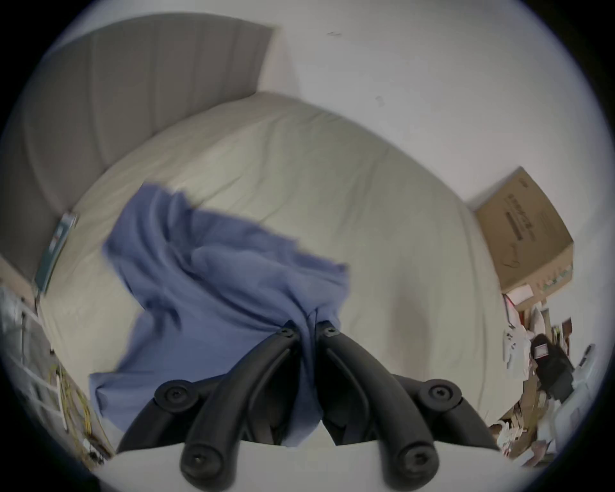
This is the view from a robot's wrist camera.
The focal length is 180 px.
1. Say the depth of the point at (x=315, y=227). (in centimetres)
29.9
